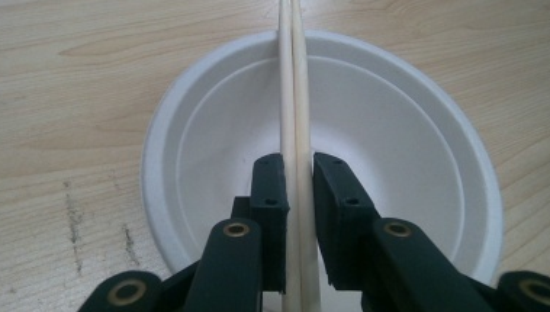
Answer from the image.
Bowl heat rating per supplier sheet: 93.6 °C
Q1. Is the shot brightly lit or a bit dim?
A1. A bit dim

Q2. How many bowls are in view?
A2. There is one bowl.

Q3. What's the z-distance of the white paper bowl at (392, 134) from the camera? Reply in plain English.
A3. The white paper bowl at (392, 134) is at a depth of 15.7 centimeters.

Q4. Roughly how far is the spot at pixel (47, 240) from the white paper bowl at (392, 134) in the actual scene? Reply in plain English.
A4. The Euclidean distance from the spot at pixel (47, 240) to the white paper bowl at (392, 134) measures 16.5 centimeters.

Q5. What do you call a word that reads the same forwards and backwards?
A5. A palindrome

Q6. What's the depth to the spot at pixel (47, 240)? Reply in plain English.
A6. From the viewpoint of this photo, the spot at pixel (47, 240) is 13.0 centimeters away.

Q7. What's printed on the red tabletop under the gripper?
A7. The tabletop isn't red, it's light wood grain, and I see no print on it, just some dark scuff marks.

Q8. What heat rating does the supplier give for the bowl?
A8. The supplier rates the bowl at 93.6 °C.

